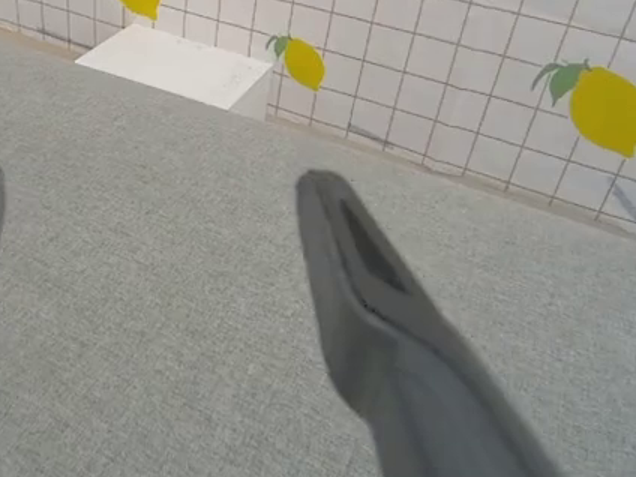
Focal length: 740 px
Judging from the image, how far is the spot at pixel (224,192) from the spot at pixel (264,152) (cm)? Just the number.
5.0
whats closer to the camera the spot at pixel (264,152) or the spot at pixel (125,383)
spot at pixel (125,383)
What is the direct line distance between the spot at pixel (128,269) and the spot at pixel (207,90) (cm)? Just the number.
59.9
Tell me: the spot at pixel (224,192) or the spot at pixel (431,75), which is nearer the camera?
spot at pixel (224,192)
